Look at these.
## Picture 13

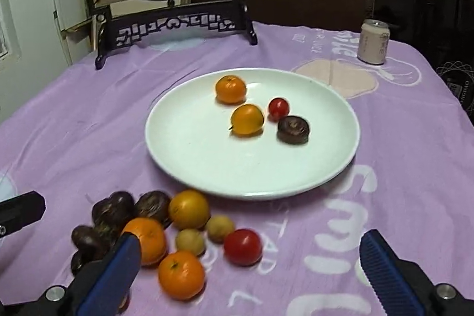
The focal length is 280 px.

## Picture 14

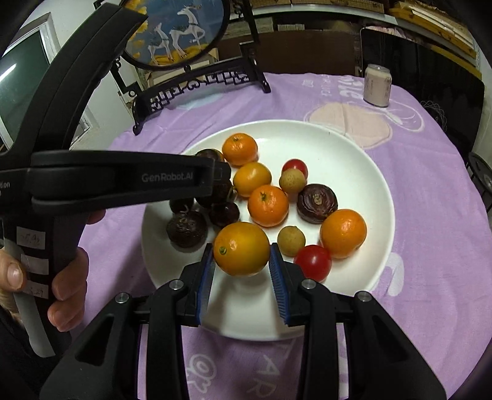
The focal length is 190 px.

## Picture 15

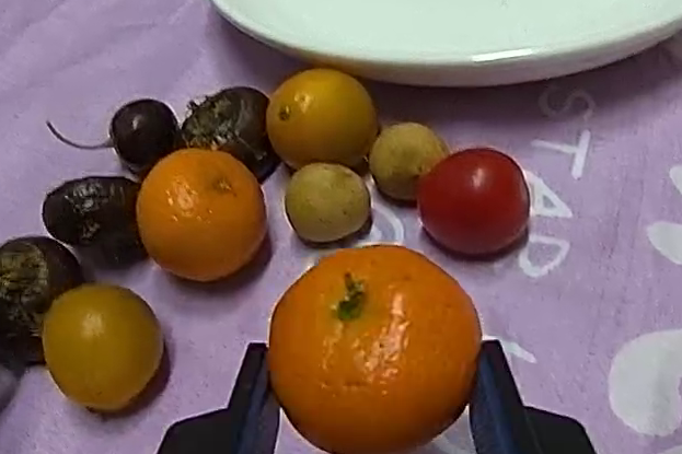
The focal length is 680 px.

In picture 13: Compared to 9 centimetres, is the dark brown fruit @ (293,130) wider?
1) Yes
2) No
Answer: 2
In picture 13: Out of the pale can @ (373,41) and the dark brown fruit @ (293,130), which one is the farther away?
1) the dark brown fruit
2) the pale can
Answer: 2
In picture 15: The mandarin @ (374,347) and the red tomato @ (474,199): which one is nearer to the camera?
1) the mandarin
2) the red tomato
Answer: 1
